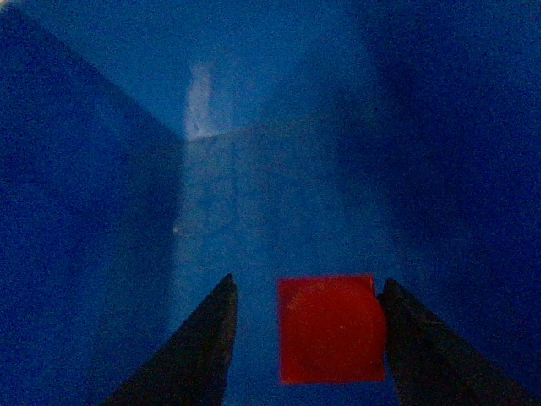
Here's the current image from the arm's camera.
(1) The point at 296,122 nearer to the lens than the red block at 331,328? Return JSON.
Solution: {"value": false}
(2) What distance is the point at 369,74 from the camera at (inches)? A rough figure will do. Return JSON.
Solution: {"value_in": 13}
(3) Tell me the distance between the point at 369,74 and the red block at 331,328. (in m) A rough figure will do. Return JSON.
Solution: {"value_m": 0.31}
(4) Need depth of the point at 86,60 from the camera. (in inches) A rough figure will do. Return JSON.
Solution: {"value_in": 12}
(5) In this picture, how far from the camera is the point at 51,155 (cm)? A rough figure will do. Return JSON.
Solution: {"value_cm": 26}
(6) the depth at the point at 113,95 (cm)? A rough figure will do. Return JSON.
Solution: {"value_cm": 32}
